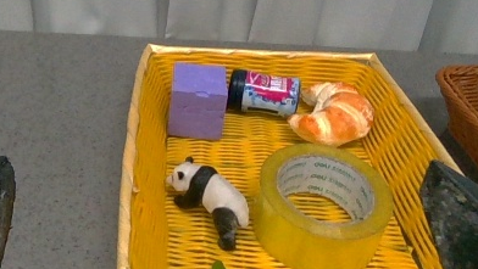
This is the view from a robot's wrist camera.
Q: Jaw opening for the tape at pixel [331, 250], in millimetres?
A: 100mm wide.
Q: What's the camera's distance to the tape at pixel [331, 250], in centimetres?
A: 37.4cm from the camera.
